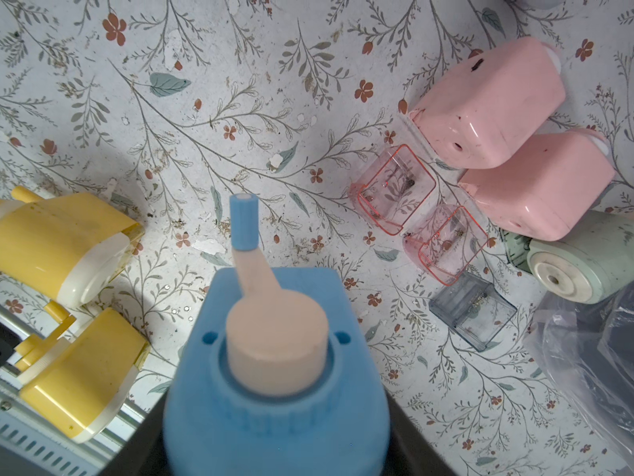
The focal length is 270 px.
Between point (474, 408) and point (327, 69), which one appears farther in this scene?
point (474, 408)

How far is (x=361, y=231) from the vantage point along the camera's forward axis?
0.279m

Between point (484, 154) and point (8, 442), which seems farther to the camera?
point (8, 442)

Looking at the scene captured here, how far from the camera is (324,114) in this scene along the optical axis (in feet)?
0.785

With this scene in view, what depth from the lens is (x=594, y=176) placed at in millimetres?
222

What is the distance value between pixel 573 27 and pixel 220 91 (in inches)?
12.67

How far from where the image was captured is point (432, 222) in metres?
0.295

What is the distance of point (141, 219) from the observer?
8.86 inches

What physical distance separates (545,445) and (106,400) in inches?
22.93

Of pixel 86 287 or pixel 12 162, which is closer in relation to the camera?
pixel 86 287

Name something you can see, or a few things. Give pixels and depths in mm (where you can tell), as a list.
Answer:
- blue pencil sharpener [274,371]
- crank handle [244,222]: 99 mm

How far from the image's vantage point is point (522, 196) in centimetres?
22.0

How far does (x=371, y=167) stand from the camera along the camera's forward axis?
0.263 m

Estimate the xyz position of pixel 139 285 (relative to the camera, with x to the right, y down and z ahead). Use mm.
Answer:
(-175, 44, 240)

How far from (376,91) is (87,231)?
25.5 centimetres

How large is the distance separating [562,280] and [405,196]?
14.2 cm

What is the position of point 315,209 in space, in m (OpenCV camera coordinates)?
(-0.004, -0.027, 0.261)

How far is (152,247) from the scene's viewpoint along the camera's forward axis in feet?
0.768
